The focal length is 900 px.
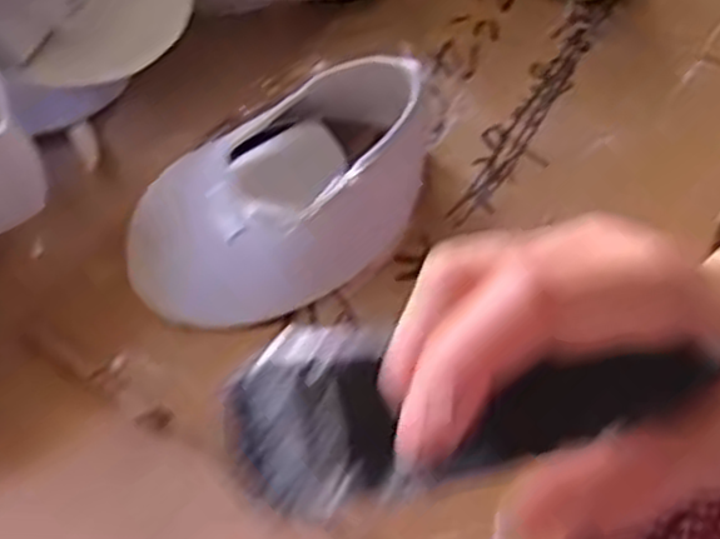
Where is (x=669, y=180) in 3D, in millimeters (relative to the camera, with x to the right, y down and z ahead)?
(166, -48, 458)

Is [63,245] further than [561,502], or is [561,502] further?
[63,245]

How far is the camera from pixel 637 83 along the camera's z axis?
0.491 m

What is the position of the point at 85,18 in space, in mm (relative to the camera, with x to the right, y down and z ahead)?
(-140, -133, 482)

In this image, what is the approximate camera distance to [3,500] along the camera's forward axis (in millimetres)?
425

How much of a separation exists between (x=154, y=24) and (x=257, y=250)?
137 mm

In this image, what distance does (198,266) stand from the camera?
0.461 m

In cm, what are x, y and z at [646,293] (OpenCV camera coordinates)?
(6.6, 0.5, 20.0)

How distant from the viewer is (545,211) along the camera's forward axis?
46.0 cm

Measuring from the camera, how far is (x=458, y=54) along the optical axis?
534 mm

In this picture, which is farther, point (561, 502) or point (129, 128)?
point (129, 128)

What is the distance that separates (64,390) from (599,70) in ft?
1.077

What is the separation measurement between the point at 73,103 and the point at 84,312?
141 mm

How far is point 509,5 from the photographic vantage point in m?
0.549

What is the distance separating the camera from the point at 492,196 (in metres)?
0.477

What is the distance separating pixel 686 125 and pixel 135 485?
332mm

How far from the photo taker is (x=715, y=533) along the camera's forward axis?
505 mm

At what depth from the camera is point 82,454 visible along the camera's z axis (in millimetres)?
431

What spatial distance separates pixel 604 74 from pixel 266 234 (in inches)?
8.43

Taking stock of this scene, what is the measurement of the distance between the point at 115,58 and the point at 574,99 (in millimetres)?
250
